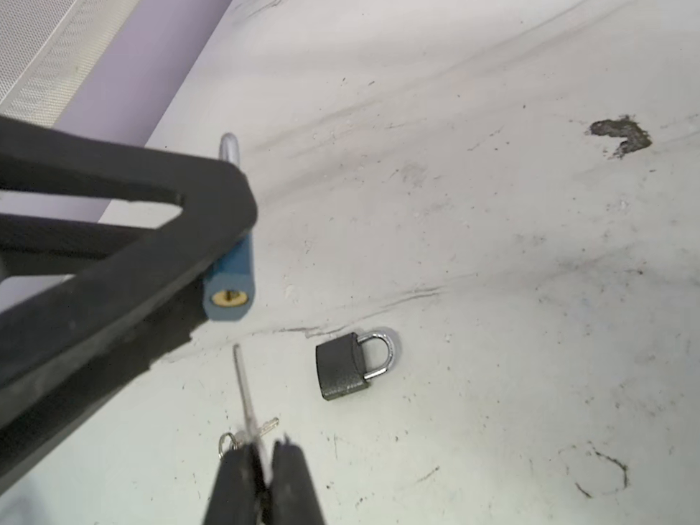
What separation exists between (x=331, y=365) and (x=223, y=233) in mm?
225

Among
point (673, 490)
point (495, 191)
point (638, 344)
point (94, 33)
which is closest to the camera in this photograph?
point (673, 490)

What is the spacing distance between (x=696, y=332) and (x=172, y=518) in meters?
0.310

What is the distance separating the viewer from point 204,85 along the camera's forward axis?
1.919 feet

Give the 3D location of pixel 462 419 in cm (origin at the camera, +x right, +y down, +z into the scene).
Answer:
(5.4, 7.3, 27.7)

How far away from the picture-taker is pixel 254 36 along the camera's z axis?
0.572 metres

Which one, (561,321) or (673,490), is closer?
(673,490)

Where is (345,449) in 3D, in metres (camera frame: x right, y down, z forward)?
(-0.006, 0.098, 0.297)

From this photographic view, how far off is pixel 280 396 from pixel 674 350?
0.210 meters

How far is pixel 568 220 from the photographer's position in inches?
11.60

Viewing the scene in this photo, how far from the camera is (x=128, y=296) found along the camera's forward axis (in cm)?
8.0

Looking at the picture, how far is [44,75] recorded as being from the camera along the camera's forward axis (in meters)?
0.395

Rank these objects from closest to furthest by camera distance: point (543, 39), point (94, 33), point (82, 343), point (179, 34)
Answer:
point (82, 343)
point (543, 39)
point (94, 33)
point (179, 34)

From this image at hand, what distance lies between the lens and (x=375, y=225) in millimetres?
357

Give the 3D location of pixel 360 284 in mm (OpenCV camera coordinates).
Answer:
(4, 12, 341)

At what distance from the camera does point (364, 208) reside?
36.7 cm

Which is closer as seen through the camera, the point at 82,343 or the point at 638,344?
the point at 82,343

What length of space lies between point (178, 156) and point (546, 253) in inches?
9.55

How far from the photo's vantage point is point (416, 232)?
1.110 feet

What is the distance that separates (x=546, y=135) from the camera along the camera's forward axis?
1.062ft

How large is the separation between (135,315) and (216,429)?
0.288 meters

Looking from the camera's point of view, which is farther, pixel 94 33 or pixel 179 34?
pixel 179 34

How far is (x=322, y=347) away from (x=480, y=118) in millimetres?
184
